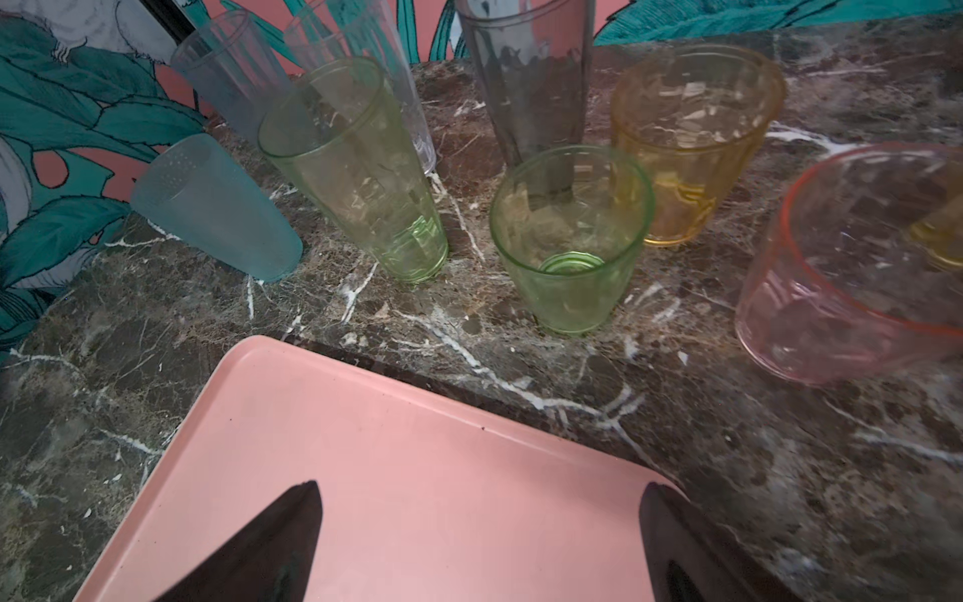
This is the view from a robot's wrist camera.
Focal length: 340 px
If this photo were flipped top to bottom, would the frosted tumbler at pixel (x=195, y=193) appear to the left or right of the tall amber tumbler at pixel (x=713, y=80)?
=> left
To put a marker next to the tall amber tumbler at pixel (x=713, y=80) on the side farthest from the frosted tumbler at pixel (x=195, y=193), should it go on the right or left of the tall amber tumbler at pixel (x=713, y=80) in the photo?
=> right
